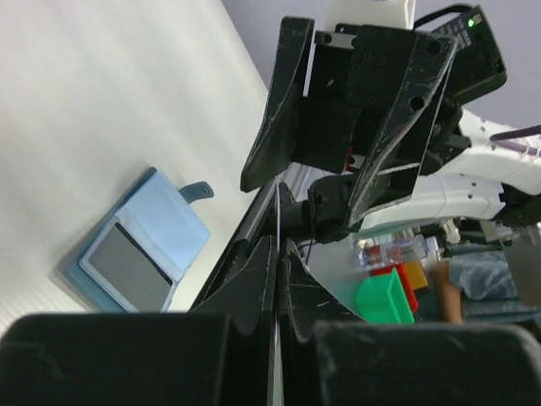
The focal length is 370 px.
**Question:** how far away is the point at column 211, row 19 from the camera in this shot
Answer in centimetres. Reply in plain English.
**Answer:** The point at column 211, row 19 is at a depth of 61.8 centimetres.

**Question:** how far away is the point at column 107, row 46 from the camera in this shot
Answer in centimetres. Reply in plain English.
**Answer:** The point at column 107, row 46 is at a depth of 39.7 centimetres.

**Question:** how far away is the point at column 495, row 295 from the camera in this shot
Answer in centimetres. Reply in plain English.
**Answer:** The point at column 495, row 295 is at a depth of 115.2 centimetres.

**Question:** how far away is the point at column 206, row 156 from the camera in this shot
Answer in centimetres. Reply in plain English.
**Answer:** The point at column 206, row 156 is at a depth of 49.6 centimetres.

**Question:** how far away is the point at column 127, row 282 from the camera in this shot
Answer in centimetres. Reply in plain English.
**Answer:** The point at column 127, row 282 is at a depth of 32.3 centimetres.

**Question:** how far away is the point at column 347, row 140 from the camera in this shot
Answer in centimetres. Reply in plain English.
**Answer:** The point at column 347, row 140 is at a depth of 25.8 centimetres.

